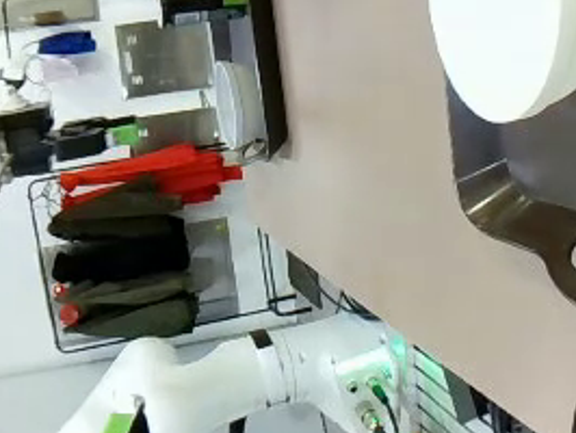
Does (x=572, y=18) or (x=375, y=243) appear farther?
(x=375, y=243)

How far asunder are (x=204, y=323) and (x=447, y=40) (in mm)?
4576

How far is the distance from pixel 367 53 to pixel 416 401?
585 millimetres

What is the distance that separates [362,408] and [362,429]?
1.77 inches

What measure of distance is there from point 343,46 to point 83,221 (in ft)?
12.17

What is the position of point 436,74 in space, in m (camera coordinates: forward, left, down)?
(0.511, -0.098, -0.095)

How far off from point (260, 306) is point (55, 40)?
2.05m

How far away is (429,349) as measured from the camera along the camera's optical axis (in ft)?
2.00

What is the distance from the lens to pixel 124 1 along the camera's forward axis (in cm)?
412.8

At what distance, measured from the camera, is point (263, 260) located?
4857mm

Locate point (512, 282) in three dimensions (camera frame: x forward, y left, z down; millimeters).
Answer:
(461, -135, 40)

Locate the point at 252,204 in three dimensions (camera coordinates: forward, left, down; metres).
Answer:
(1.224, 0.056, -0.018)

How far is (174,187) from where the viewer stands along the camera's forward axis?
4.31 m

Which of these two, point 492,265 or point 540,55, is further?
point 492,265

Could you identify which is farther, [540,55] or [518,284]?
[518,284]

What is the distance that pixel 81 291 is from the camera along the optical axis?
4.32 metres

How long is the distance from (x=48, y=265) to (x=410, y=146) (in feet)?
13.01

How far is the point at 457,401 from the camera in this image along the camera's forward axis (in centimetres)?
88.1

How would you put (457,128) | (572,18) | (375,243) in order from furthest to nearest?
(375,243), (457,128), (572,18)

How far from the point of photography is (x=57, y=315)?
14.180 feet

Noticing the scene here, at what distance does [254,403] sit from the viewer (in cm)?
107.6

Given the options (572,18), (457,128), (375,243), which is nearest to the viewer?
(572,18)

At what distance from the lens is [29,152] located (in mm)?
956
